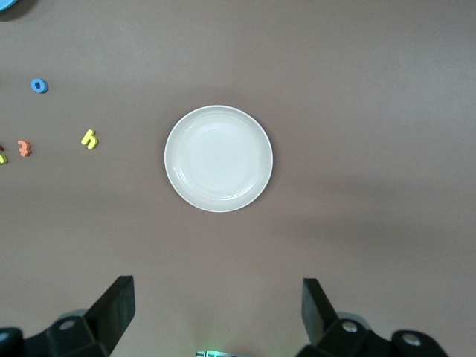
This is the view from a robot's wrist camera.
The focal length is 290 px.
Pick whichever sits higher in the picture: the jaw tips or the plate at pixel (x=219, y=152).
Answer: the plate at pixel (x=219, y=152)
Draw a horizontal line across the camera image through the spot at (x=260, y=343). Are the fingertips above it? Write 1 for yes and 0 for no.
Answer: 1
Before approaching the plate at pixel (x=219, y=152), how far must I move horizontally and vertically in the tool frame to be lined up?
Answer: left 25 millimetres / up 66 millimetres
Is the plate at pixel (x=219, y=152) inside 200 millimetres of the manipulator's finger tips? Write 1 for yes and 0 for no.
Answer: 0
